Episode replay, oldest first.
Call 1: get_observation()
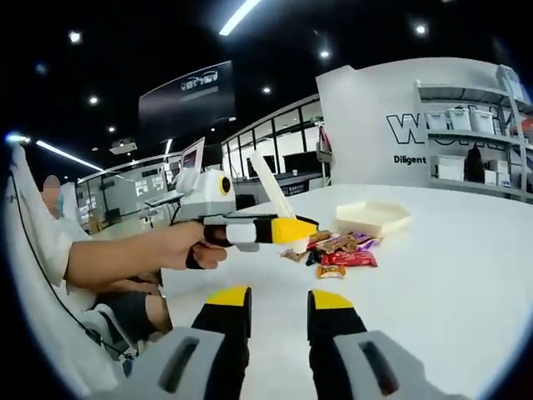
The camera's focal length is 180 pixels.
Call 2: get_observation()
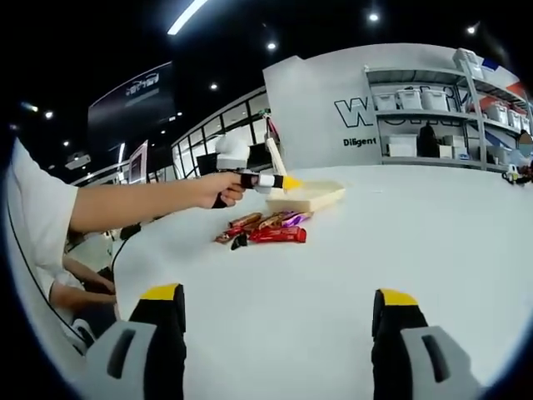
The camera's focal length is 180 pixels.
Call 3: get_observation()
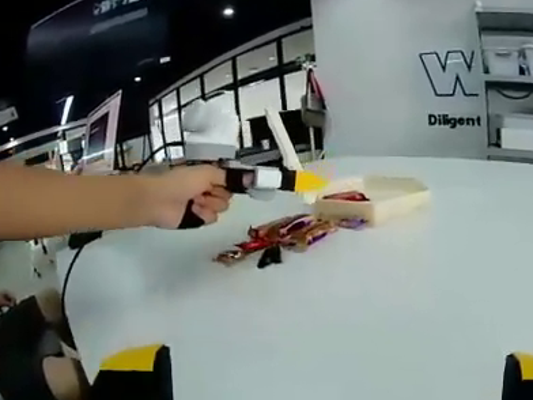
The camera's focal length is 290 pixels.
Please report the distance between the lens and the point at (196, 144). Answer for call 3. 0.32 metres
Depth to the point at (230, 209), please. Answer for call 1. 0.25 metres
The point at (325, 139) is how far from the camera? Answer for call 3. 3.00 metres
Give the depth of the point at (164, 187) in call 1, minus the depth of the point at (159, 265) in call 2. 4.05 metres
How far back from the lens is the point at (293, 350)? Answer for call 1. 0.13 metres
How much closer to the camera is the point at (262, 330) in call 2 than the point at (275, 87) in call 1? 2.87 metres
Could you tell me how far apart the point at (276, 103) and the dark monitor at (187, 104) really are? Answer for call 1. 3.69 metres
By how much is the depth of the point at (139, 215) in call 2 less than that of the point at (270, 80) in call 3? 3.63 metres
